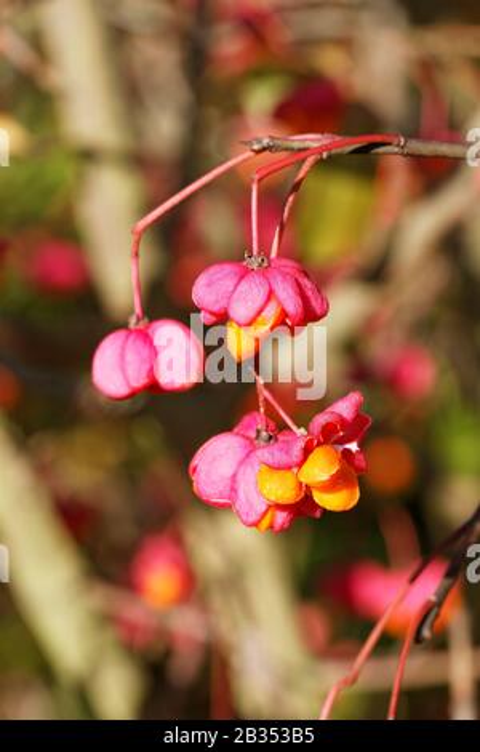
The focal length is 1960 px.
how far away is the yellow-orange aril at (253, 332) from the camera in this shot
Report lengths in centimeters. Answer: roughly 22.6 cm
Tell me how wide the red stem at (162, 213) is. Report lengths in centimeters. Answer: roughly 0.1 cm
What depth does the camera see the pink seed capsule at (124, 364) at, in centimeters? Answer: roughly 23.6 cm
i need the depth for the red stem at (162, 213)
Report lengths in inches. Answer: roughly 8.8 in
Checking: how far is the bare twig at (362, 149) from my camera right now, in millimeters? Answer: roughly 218 mm
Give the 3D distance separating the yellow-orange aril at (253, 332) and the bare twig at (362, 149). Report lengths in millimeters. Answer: roughly 25 mm
